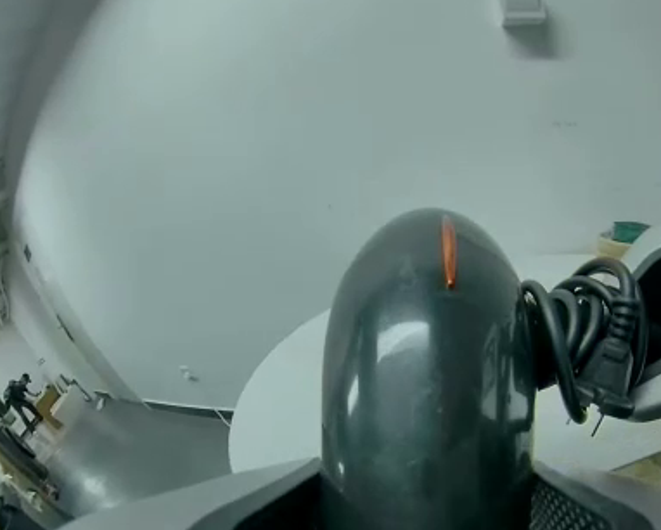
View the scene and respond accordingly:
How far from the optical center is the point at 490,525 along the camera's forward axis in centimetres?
4.5

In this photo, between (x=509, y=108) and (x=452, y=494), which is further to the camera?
(x=509, y=108)

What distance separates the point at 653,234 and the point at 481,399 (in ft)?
0.513

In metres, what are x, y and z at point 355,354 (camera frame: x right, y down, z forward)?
(0.007, 0.029, 0.083)

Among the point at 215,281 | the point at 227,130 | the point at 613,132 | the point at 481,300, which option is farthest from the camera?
the point at 215,281

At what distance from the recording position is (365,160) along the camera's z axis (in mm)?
610

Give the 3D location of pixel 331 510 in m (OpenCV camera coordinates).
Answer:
(-0.006, 0.086, 0.070)

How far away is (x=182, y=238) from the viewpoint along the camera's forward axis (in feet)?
3.067

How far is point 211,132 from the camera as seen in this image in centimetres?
73.3

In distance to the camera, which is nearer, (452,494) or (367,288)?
(452,494)

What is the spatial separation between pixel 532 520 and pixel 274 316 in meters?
0.905

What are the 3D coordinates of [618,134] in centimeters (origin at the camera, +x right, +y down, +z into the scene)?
(57.3, -34.6, 34.4)

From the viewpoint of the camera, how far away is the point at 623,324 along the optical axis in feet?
0.217

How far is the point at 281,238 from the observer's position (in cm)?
77.8

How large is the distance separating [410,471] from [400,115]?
63.2 centimetres

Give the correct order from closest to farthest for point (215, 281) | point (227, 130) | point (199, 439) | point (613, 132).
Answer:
point (613, 132)
point (227, 130)
point (215, 281)
point (199, 439)

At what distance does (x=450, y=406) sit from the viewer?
62 mm

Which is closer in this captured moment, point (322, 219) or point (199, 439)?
point (322, 219)

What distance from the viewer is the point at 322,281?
2.552 ft

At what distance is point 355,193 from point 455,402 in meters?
0.625

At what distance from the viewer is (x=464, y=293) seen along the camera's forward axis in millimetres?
76

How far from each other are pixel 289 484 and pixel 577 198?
70.9 centimetres

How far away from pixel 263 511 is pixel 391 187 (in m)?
0.629
